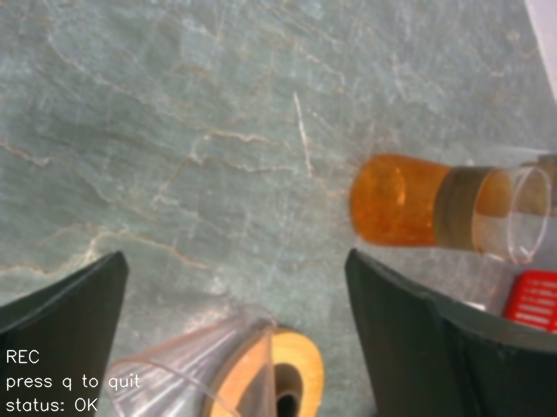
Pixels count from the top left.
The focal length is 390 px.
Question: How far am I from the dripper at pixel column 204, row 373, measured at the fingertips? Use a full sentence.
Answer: From the fingertips, the distance to the dripper at pixel column 204, row 373 comes to 16.6 centimeters.

